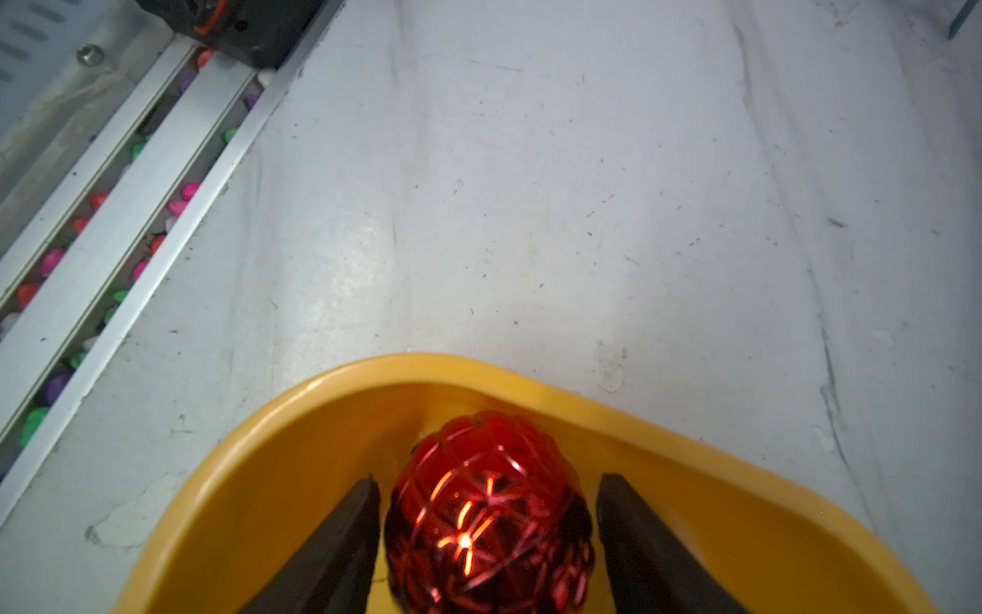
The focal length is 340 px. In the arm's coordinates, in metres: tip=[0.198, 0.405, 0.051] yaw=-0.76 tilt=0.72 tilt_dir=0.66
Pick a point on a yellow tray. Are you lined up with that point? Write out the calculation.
Yellow tray: at (297, 410)
Spot straight below the gripper: (487, 496)
Error right in the picture ≈ -0.040 m
Error up in the picture ≈ 0.022 m
Picture right, in the arm's axes = (cos(yaw), sin(yaw)) = (cos(-0.76), sin(-0.76)) = (0.725, -0.689)
Picture up, in the arm's axes = (-sin(yaw), cos(yaw)) = (0.689, 0.725)
Move = error right × picture right + error up × picture up = -0.040 × (0.725, -0.689) + 0.022 × (0.689, 0.725) = (-0.014, 0.044) m
Goal = tip + move = (0.198, 0.405) + (-0.014, 0.044) = (0.184, 0.449) m
Distance to move = √((-0.014)² + 0.044²) = 0.046 m
Lined up (within 0.02 m)? 0.046 ≥ 0.02, so no
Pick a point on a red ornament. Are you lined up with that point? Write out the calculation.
Red ornament: at (486, 521)
Spot straight below the gripper: (487, 496)
Error right in the picture ≈ -0.003 m
Error up in the picture ≈ 0.001 m
Picture right, in the arm's axes = (cos(yaw), sin(yaw)) = (cos(-0.76), sin(-0.76)) = (0.725, -0.689)
Picture up, in the arm's axes = (-sin(yaw), cos(yaw)) = (0.689, 0.725)
Move = error right × picture right + error up × picture up = -0.003 × (0.725, -0.689) + 0.001 × (0.689, 0.725) = (-0.001, 0.003) m
Goal = tip + move = (0.198, 0.405) + (-0.001, 0.003) = (0.197, 0.408) m
Distance to move = √((-0.001)² + 0.003²) = 0.003 m
Lined up (within 0.02 m)? 0.003 < 0.02, so yes
